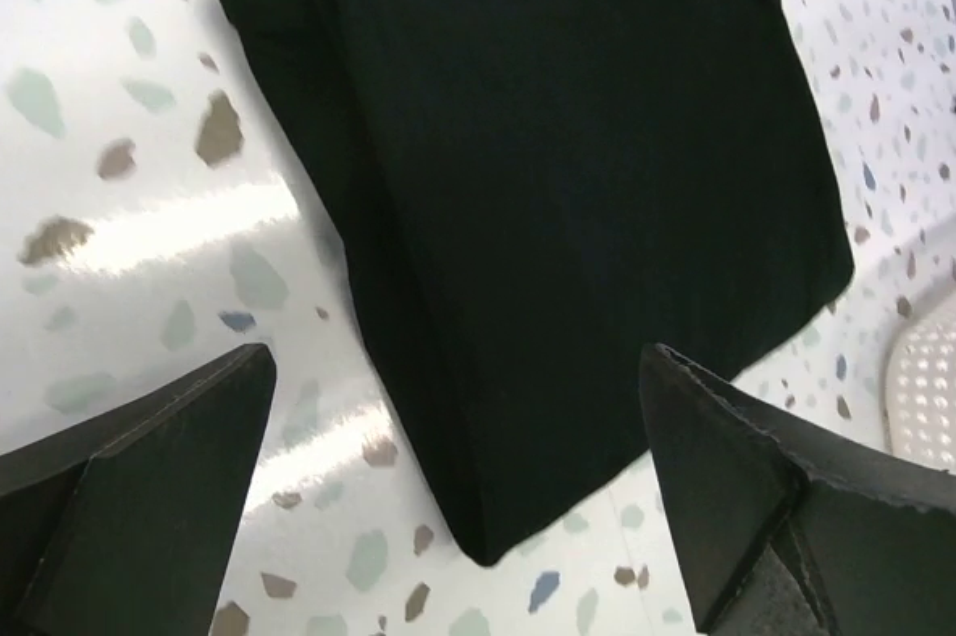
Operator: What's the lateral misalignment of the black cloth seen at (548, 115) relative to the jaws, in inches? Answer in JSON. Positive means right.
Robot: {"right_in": 1.3}
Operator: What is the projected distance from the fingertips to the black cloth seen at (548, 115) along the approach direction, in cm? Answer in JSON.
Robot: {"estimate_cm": 13.1}
